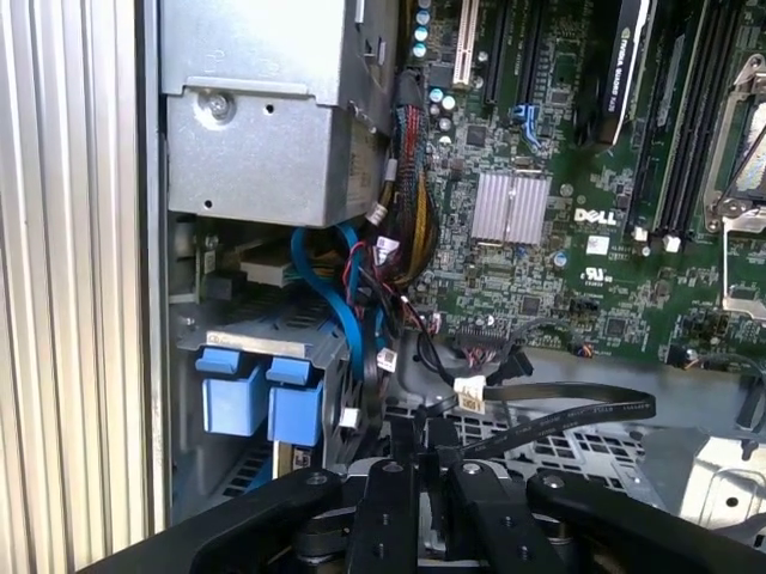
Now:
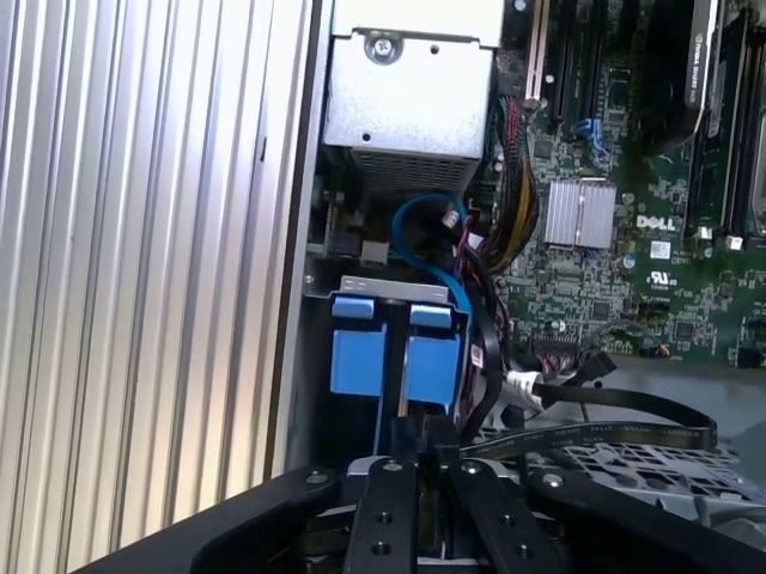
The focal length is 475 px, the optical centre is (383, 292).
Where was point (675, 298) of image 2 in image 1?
[609, 295]
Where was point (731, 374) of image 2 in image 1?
[662, 369]
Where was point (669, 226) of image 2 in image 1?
[610, 220]
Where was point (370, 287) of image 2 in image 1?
[234, 341]
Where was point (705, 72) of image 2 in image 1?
[629, 75]
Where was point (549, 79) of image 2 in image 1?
[483, 57]
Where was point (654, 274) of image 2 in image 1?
[588, 270]
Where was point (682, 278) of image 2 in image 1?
[619, 274]
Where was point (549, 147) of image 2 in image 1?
[484, 133]
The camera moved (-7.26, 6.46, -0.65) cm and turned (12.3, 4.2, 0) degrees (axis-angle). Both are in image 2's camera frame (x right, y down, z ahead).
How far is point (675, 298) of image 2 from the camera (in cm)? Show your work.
In image 1: (609, 295)
Lens distortion: small
Without the rotation = (609, 295) rotated by (-12.3, -4.2, 0) degrees = (572, 397)
Parallax in x = 572 − 675 = -103 px
Pixels from centre = 572 − 383 = 189 px
Depth = (focal length × move right − pixels from centre × move ahead) / parallax = (475 × (-7.26) − 189 × (-0.65)) / (-103) = (-3448.5 − (-122.85)) / (-103) = -3325.65 / (-103) = 32.3 cm
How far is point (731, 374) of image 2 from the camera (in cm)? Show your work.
In image 1: (662, 369)
Lens distortion: small
Without the rotation = (662, 369) rotated by (-12.3, -4.2, 0) degrees = (632, 474)
Parallax in y = 474 − 374 = 100 px
Pixels from centre = 474 − 292 = 182 px
Depth = (focal length × move down − pixels from centre × move ahead) / parallax = (475 × 6.46 − 182 × (-0.65)) / 100 = (3068.5 − (-118.3)) / 100 = 3186.8 / 100 = 31.9 cm
